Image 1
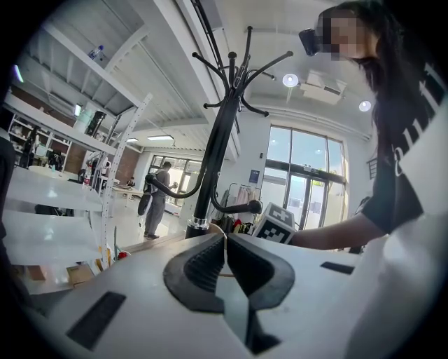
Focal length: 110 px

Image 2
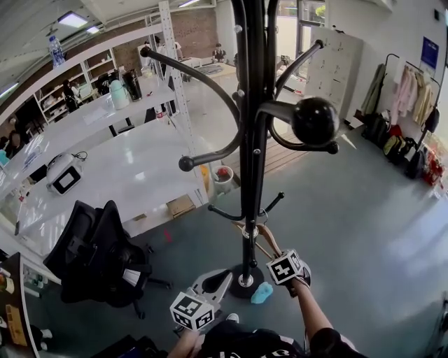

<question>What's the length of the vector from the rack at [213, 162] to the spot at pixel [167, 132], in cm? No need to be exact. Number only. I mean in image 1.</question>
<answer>374</answer>
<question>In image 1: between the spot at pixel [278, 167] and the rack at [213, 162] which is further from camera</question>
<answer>spot at pixel [278, 167]</answer>
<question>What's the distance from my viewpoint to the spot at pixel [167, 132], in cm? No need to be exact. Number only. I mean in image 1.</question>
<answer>308</answer>
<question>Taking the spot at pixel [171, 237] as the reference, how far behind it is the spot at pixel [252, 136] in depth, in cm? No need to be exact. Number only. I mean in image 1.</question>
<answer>186</answer>
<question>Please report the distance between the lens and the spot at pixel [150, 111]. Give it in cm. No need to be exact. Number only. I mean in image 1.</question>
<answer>220</answer>
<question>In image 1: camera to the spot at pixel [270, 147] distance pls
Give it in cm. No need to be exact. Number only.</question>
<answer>391</answer>
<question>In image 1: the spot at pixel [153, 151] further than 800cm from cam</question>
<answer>nope</answer>
